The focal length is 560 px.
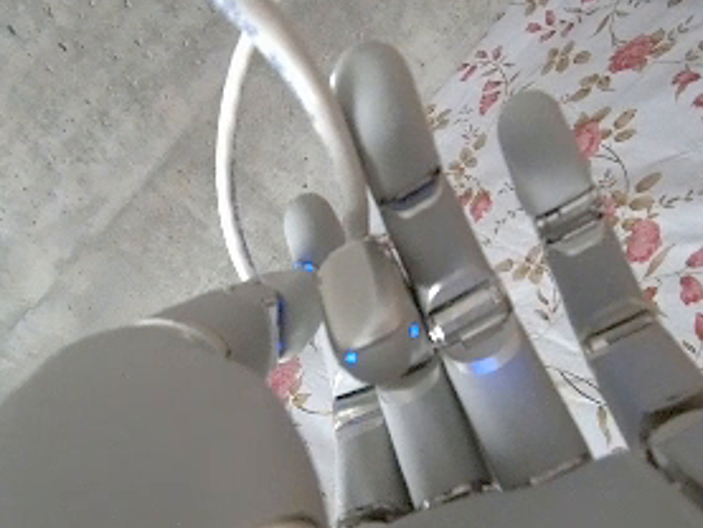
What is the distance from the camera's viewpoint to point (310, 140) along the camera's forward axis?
936mm

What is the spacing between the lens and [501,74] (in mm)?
811

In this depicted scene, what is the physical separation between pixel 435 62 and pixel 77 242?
2.027 feet

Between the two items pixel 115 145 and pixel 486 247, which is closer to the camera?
pixel 486 247

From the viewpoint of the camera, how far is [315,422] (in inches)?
25.53

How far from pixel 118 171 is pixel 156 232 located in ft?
0.334

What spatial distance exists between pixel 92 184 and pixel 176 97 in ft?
0.544

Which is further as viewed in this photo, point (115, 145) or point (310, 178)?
point (310, 178)

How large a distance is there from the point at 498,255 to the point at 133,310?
61.3 cm

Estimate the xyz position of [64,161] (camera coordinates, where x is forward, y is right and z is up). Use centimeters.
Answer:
(80.1, -39.8, 12.6)

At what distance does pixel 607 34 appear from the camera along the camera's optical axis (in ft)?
2.374

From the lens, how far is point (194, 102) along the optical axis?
0.841 m

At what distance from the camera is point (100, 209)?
848 millimetres

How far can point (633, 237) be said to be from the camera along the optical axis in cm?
53.2

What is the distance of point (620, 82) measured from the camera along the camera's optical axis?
0.663 meters

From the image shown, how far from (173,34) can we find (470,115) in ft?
1.345

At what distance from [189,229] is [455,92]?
44.8 centimetres

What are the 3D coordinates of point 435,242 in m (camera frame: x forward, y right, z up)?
(0.118, 0.017, 0.003)

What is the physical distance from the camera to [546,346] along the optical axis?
0.520m

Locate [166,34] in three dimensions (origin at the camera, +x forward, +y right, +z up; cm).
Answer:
(79.3, -24.7, 27.4)

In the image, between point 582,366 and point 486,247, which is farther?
point 486,247

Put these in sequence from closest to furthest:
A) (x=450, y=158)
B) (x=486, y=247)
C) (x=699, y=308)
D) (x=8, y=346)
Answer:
(x=699, y=308), (x=486, y=247), (x=450, y=158), (x=8, y=346)

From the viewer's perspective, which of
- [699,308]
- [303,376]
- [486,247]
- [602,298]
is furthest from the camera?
[303,376]
